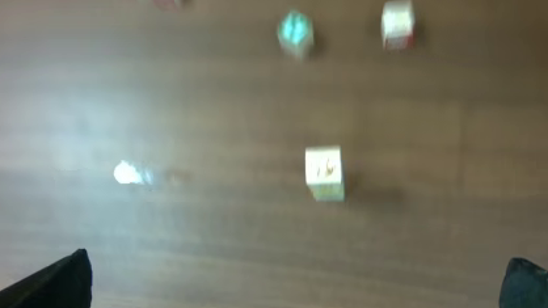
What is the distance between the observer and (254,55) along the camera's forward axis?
51.7 centimetres

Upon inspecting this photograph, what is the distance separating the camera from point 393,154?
456 mm

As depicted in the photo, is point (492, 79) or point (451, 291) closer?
point (451, 291)

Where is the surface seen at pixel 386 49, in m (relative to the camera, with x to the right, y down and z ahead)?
(0.132, -0.123, 0.488)

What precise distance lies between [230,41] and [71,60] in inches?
8.51

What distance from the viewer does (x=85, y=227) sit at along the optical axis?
1.645ft

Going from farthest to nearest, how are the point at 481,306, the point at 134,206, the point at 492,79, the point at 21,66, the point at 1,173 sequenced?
the point at 21,66
the point at 1,173
the point at 134,206
the point at 492,79
the point at 481,306

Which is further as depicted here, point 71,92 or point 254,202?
point 71,92

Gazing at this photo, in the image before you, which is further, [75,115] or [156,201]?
[75,115]

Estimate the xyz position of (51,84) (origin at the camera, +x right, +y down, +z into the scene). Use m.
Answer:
(-0.289, -0.091, 0.563)

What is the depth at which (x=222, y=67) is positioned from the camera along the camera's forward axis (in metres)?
0.522

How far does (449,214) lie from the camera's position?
0.430 m

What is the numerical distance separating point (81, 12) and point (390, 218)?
487mm

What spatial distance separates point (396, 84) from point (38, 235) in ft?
1.466

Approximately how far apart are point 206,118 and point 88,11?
0.245m

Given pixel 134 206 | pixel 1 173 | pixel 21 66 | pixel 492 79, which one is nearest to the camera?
pixel 492 79

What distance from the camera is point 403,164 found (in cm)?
45.1

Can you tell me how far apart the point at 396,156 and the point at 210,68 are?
24.7cm

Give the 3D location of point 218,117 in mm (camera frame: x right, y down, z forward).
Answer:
(-65, -44, 506)

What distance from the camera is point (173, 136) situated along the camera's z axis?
0.510 metres

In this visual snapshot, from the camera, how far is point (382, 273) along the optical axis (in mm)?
429

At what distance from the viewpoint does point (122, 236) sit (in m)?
0.490

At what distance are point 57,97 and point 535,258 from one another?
580 mm
